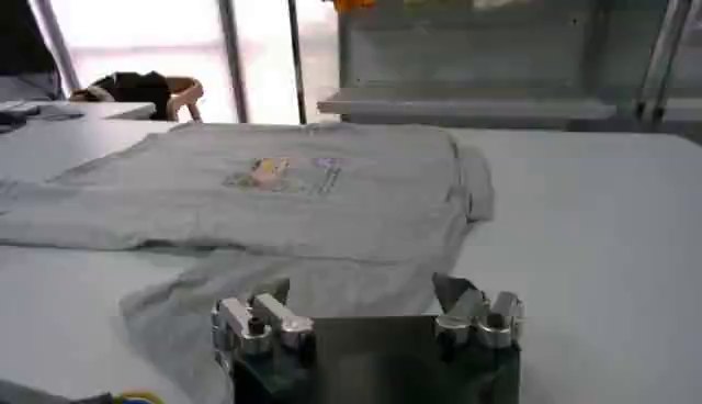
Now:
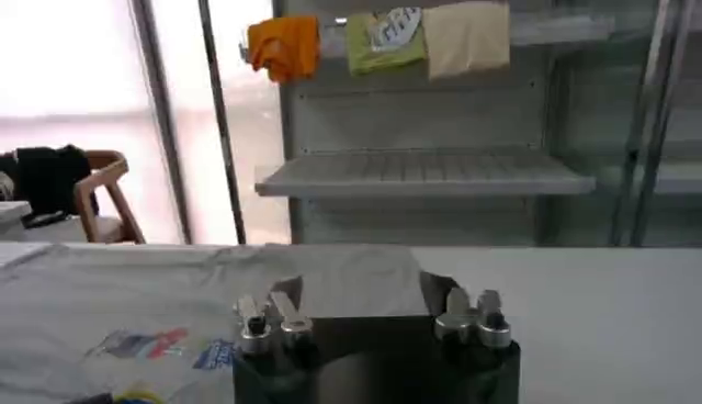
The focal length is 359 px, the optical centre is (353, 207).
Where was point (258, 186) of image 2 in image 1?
[320, 103]
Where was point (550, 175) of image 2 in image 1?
[576, 103]
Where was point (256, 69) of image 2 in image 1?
[323, 1]
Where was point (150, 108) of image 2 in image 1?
[221, 38]
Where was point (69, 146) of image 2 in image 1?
[153, 73]
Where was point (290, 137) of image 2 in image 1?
[345, 67]
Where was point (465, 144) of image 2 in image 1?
[505, 77]
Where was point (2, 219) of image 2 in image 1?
[141, 113]
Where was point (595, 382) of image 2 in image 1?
[541, 173]
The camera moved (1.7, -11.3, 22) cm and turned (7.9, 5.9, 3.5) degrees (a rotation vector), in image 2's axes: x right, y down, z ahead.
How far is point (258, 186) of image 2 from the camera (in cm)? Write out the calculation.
Match in image 1: (320, 103)
Lens distortion: small
With the camera's turn undone = (320, 103) rotated by (-7.9, -5.9, -3.5) degrees = (279, 157)
Shift in y = 157 - 186 = -29 px
Pixels from centre = 157 - 207 = -50 px
Depth = (focal length * move down - pixels from centre * move ahead) / shift = (359 * (-11.3) - (-50) * 22) / (-29) = (-4056.7 - (-1100)) / (-29) = -2956.7 / (-29) = 102.0 cm
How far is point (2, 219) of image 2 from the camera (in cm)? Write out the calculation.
Match in image 1: (141, 113)
Lens distortion: small
With the camera's turn undone = (141, 113) rotated by (-7.9, -5.9, -3.5) degrees = (90, 174)
Shift in x = 90 - 2 = 88 px
Pixels from centre = 90 - 353 = -263 px
Depth = (focal length * move right - pixels from centre * move ahead) / shift = (359 * 1.7 - (-263) * 22) / 88 = (610.3 - (-5786)) / 88 = 6396.3 / 88 = 72.7 cm
